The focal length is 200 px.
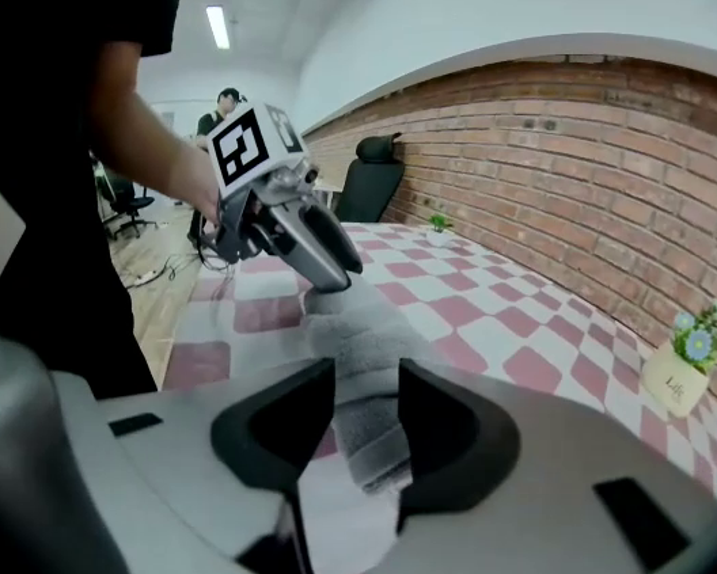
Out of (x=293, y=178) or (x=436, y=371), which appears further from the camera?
(x=293, y=178)

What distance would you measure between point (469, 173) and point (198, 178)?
0.832 metres

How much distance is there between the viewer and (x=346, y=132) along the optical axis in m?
1.556

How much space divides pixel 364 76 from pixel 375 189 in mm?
872

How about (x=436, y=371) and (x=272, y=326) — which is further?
(x=272, y=326)

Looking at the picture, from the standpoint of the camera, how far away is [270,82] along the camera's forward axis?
2.635 meters

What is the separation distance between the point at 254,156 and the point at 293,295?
19.1 cm

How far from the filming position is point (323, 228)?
23.4cm

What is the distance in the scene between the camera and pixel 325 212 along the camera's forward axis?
9.06 inches

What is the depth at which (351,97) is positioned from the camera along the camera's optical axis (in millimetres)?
1139

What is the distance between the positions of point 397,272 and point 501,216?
49.2 centimetres

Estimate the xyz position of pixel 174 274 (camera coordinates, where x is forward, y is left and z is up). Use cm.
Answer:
(151.3, 166.7, 6.4)

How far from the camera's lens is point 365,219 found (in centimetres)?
102.3

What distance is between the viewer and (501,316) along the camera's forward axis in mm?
300

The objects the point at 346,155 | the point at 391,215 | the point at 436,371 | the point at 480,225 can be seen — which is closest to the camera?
the point at 436,371

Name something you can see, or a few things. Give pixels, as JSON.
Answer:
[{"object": "towel", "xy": [357, 354]}]

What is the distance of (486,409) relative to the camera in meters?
0.050

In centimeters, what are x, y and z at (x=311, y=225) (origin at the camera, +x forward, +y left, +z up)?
(23.2, 5.6, 7.2)
